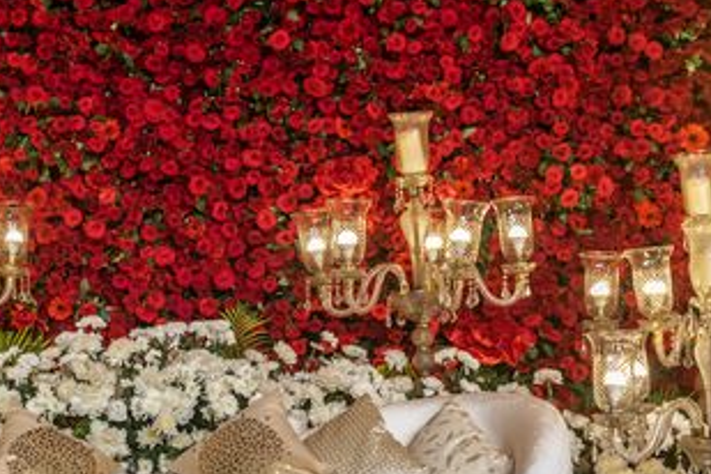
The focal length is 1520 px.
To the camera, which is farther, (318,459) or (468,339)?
(468,339)

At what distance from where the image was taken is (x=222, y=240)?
5687mm

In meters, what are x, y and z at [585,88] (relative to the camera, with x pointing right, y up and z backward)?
(0.87, 0.56, -5.90)

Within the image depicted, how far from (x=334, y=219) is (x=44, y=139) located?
138cm

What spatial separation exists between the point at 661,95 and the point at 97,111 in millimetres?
2119

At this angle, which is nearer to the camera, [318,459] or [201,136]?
[318,459]

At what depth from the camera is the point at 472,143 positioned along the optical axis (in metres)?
5.88

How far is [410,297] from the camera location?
5005 millimetres

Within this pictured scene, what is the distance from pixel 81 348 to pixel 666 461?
183 centimetres

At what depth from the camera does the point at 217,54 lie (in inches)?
225

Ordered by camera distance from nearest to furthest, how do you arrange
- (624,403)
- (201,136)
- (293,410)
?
1. (624,403)
2. (293,410)
3. (201,136)

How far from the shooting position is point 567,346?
5.87 m

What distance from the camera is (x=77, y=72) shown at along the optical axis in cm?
563

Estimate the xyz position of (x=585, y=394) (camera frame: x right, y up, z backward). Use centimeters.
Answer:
(83, -57, -565)

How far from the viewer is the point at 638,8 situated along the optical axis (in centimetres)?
588

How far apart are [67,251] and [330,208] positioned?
1265mm

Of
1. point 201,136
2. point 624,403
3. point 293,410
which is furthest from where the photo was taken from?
point 201,136

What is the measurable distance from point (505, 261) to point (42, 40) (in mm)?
1979

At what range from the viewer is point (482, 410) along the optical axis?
4.45 m

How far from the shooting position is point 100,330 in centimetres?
560

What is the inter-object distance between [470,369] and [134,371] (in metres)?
1.17

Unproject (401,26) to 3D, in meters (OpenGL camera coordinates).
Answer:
(0.17, 0.80, -5.82)

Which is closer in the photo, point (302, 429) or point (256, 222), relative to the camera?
point (302, 429)
